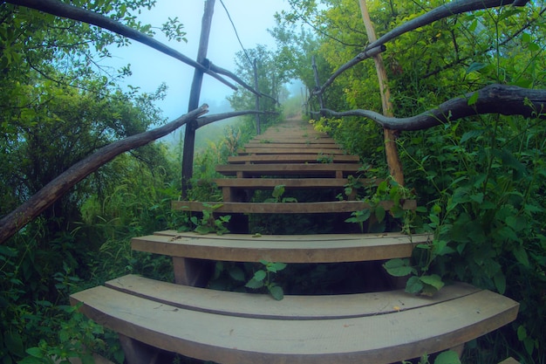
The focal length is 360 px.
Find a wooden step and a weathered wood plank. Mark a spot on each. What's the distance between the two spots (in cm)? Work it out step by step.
Wooden step: at (280, 246), depth ≈ 133.4 cm
Weathered wood plank: at (283, 306), depth ≈ 115.6 cm
Gap in the image plane ≈ 16.1 cm
Depth gap = 133.4 − 115.6 = 17.8 cm
Straight-line distance = √(gap in the image plane² + depth gap²) = √(16.1² + 17.8²) = 24.0 cm
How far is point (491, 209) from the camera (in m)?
1.108
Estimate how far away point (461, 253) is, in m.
1.189
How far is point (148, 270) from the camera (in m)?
1.708
